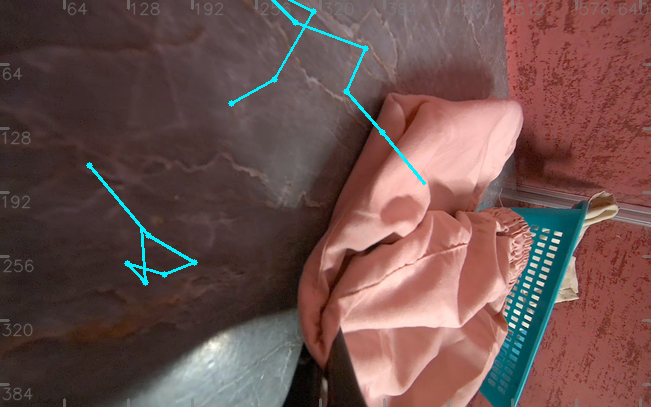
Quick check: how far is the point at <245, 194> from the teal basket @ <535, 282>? approx. 458 millimeters
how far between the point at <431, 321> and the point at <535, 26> approx. 306 millimeters
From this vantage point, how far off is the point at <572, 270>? approx. 482 millimeters
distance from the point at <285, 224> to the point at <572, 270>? approx. 682 millimeters
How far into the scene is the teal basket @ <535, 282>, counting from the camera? approx. 347 millimeters
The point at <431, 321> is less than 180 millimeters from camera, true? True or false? true
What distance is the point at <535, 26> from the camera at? approx. 238 millimeters
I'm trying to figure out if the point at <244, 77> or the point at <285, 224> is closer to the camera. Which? the point at <244, 77>
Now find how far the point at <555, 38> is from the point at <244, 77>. approx. 345 millimeters
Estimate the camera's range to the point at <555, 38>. approx. 241 millimeters
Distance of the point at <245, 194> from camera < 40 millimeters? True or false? false
